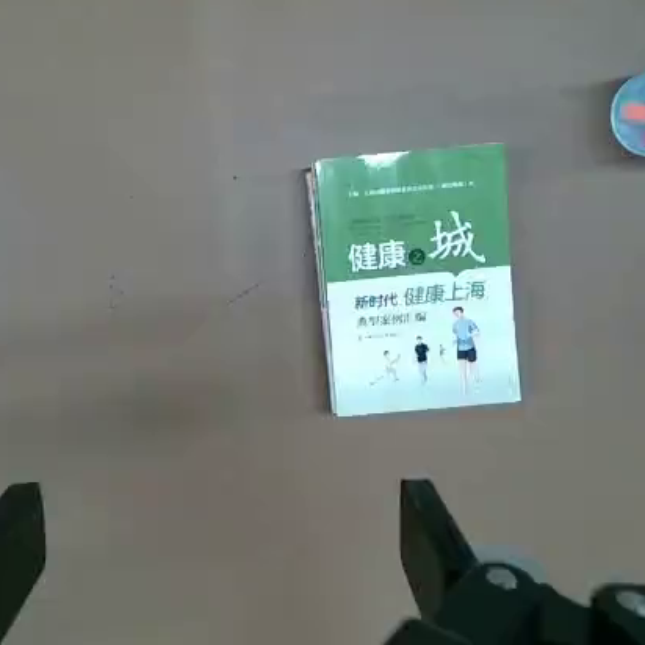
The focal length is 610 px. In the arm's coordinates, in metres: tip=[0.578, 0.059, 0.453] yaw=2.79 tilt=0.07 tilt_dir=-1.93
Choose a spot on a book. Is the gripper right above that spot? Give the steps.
Book: at (409, 226)
Spot straight below the gripper: (253, 304)
Gap right in the picture ≈ 0.144 m
Gap up in the picture ≈ 0.075 m
Picture right, in the arm's axes = (cos(yaw), sin(yaw)) = (cos(2.79), sin(2.79)) = (-0.939, 0.344)
Picture up, in the arm's axes = (-sin(yaw), cos(yaw)) = (-0.344, -0.939)
Move = gap right × picture right + gap up × picture up = 0.144 × (-0.939, 0.344) + 0.075 × (-0.344, -0.939) = (-0.161, -0.021) m
New position = tip + move = (0.578, 0.059) + (-0.161, -0.021) = (0.417, 0.038) m
Length of the move = √((-0.161)² + (-0.021)²) = 0.162 m
Lined up (within 0.02 m)? 0.162 ≥ 0.02, so no
